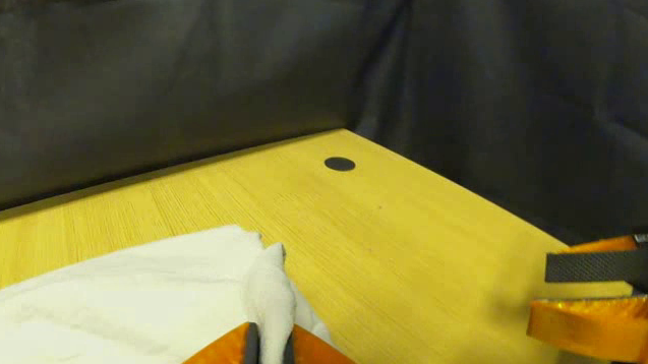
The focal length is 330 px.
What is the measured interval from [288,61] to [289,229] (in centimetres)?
33.2

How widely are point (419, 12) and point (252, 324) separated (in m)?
0.903

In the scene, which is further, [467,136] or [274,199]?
[467,136]

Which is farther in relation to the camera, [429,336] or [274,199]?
[274,199]

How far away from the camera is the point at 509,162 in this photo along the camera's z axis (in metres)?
0.755

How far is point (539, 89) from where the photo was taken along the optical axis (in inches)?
25.32

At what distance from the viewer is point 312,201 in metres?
0.455

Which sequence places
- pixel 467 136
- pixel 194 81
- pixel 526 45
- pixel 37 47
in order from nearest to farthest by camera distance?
pixel 37 47, pixel 194 81, pixel 526 45, pixel 467 136

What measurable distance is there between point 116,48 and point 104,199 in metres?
0.245

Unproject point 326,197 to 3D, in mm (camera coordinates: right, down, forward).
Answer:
(3, 26, 470)

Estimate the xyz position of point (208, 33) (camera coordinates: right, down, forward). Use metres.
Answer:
(-0.158, -0.246, 0.401)

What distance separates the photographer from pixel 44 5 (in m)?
0.214

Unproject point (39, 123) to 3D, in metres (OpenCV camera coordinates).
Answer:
(-0.352, -0.090, 0.287)

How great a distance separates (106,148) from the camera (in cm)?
37.7

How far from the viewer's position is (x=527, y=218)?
0.760 metres

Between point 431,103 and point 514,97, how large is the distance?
23.1 cm

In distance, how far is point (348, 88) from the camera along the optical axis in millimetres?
677

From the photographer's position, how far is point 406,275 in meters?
0.346

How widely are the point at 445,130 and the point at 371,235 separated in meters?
0.563

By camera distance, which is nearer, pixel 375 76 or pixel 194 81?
pixel 194 81

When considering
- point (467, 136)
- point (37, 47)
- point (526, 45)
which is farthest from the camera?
point (467, 136)

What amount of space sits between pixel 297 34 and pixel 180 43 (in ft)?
0.706

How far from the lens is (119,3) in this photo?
0.288m
